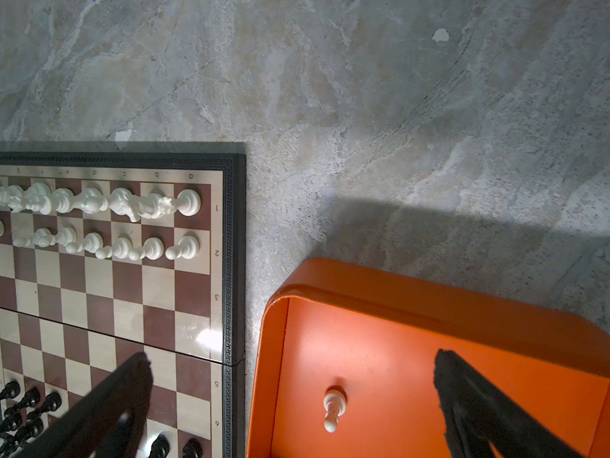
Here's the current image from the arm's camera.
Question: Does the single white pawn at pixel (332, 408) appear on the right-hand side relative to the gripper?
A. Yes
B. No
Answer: A.

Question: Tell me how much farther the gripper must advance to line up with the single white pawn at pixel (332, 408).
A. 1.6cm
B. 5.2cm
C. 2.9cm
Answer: B.

